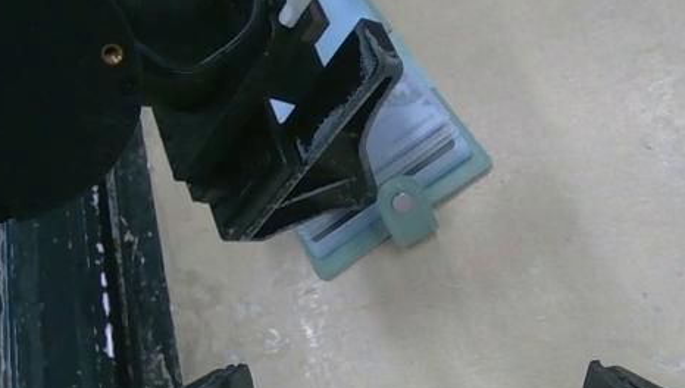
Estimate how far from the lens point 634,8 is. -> It's roughly 31.9 cm from the lens.
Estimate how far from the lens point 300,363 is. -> It's roughly 31.1 cm from the lens.
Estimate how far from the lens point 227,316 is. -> It's roughly 33.8 cm from the lens.
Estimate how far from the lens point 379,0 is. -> It's roughly 38.4 cm from the lens.
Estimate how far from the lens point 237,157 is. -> It's roughly 24.5 cm from the lens.
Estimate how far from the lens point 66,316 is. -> It's roughly 37.2 cm from the lens.
